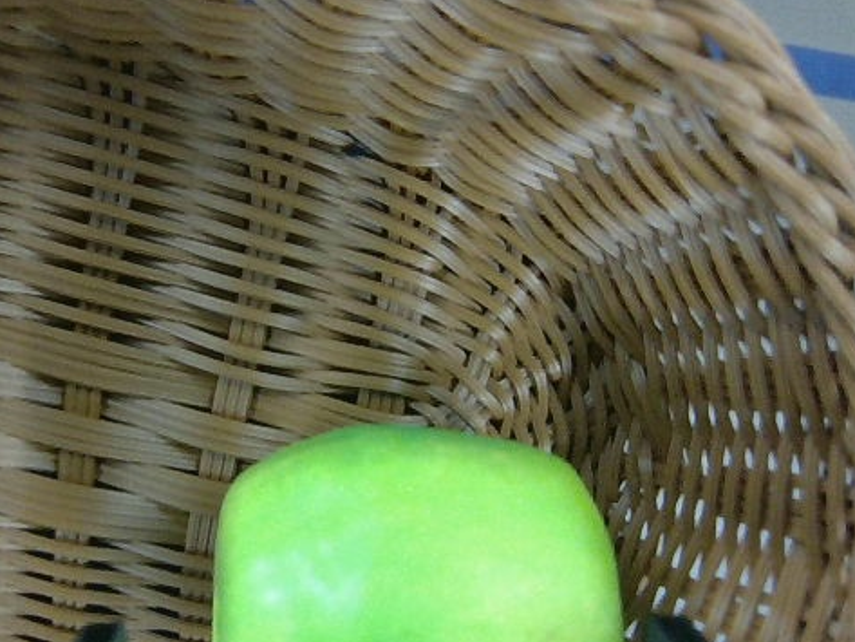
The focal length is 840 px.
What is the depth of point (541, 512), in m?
0.140
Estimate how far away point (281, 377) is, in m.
0.189
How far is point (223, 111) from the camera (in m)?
0.179
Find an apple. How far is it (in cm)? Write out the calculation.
Location: (416, 588)
Opposite edges: (216, 597), (619, 597)
Apparent span = 619 − 216 = 403 px
Actual span ≈ 6.8 cm
Depth = focal length × actual span / apparent span = 840 × 6.8 / 403 = 14.2 cm
